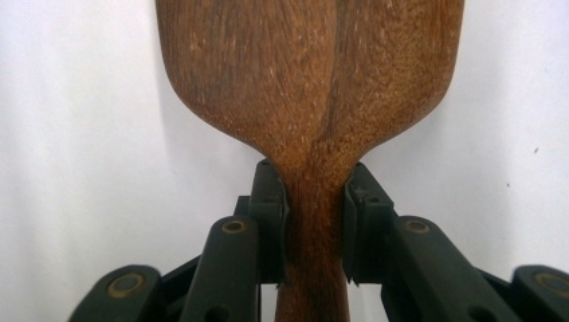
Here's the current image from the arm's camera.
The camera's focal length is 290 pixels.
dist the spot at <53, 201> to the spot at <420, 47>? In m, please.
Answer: 0.172 m.
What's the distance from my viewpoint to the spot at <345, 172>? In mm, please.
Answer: 83 mm.
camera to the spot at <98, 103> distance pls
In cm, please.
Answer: 13.7 cm.
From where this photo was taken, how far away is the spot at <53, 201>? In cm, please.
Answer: 14.3 cm.
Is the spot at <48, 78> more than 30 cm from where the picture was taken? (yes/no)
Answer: No.
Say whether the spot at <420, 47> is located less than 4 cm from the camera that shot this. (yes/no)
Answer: No.
